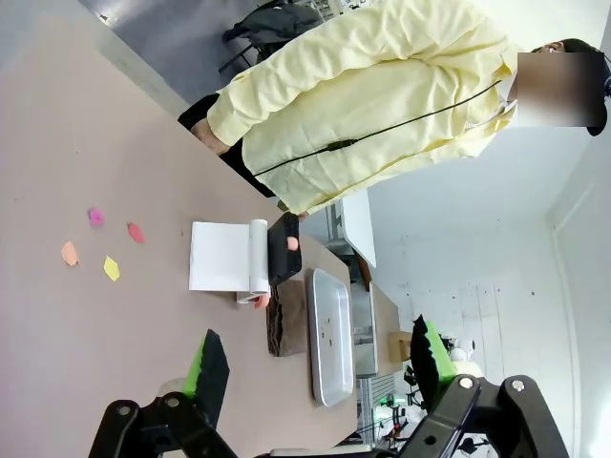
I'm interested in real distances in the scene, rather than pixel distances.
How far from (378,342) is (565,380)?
2589mm

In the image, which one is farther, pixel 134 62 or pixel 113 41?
pixel 134 62

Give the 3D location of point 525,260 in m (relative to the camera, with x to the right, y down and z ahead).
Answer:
(2.420, 0.161, 3.401)

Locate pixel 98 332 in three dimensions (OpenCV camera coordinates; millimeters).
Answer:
(-223, 90, 305)

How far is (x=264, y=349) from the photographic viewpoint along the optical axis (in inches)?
24.44

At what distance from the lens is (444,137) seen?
702mm

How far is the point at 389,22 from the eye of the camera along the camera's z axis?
0.546m

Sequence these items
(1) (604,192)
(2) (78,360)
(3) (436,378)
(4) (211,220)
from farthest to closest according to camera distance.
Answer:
(1) (604,192) > (4) (211,220) > (2) (78,360) > (3) (436,378)

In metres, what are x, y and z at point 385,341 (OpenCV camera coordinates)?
(0.519, 0.671, 2.349)

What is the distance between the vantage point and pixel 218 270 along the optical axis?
47.6 centimetres

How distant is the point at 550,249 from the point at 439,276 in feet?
4.526

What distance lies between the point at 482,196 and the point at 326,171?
2.980 m

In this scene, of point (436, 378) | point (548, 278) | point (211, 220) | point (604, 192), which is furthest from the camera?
point (548, 278)

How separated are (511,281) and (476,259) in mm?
481

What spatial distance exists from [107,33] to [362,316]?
366.0 centimetres

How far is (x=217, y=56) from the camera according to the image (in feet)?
7.325

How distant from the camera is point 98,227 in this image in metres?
0.328

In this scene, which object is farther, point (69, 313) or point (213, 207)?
point (213, 207)

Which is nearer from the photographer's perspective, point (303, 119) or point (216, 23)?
point (303, 119)

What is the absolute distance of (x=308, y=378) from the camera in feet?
2.560

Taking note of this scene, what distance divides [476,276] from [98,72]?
3.954 m

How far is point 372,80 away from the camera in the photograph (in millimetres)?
648

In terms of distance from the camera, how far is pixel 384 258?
13.508ft
